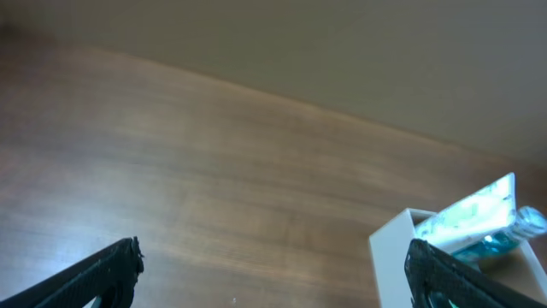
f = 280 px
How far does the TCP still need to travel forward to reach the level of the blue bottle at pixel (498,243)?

7 inches.

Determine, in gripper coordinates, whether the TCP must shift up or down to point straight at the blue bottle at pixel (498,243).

Down.

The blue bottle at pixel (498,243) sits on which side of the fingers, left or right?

Right.

